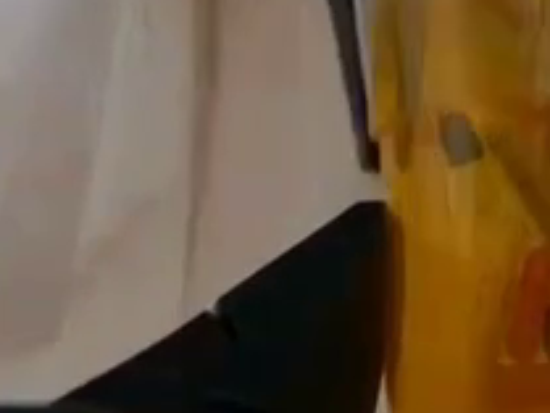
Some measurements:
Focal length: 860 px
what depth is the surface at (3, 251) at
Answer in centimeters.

37.4 cm

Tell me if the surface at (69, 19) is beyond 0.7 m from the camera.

no

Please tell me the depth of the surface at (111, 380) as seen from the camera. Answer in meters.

0.071 m

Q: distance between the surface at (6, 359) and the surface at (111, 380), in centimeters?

28.5 cm

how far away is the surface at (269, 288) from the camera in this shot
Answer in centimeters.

8.4 cm

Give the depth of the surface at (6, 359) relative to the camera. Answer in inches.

13.4 in

